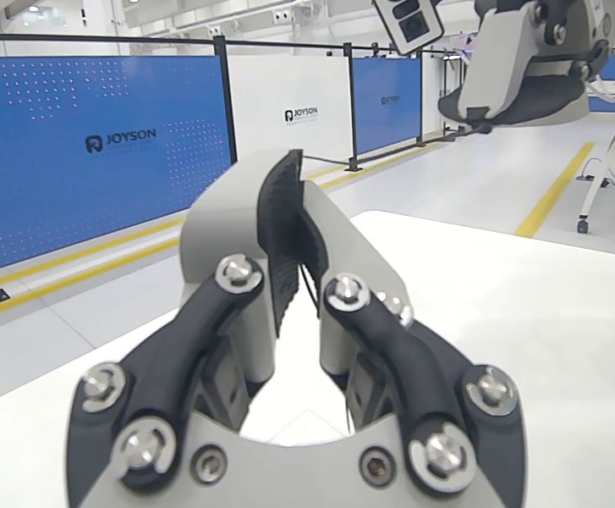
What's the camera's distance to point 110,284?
Around 184 cm.

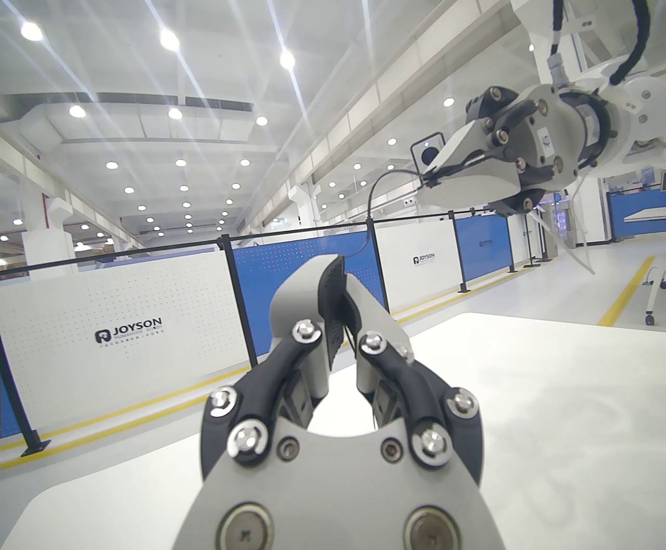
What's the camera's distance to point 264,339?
Around 205 cm.

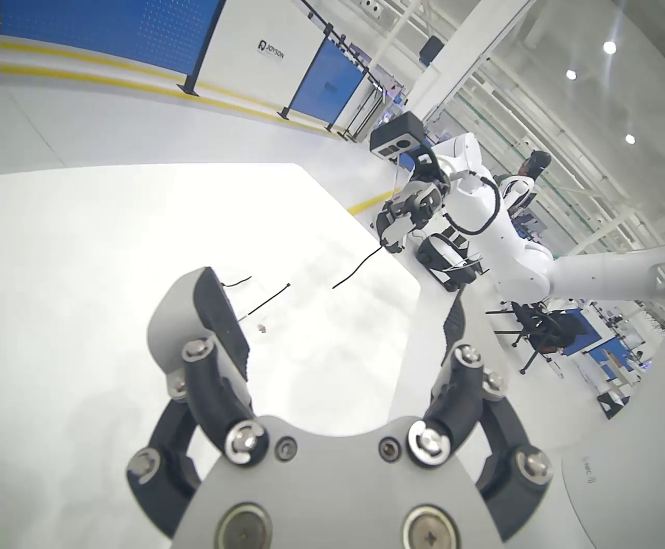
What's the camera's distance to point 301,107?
Around 308 cm.

